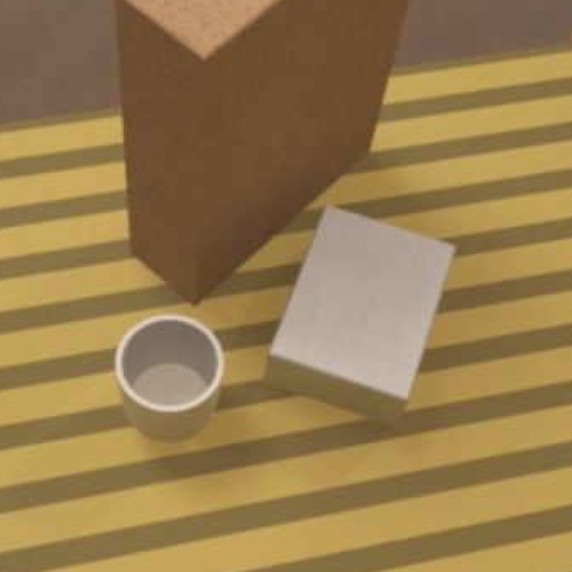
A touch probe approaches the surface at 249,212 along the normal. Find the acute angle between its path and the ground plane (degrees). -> 0
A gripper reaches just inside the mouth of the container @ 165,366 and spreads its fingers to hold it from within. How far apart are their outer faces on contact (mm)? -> 36
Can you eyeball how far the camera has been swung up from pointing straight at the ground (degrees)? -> 31
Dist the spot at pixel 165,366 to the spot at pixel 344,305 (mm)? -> 76
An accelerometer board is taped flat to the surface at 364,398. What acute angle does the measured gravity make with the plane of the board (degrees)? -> 0
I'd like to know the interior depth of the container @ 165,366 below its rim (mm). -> 33
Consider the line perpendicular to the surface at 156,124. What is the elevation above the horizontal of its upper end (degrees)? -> 0
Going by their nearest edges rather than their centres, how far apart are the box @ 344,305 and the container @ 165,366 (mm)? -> 18
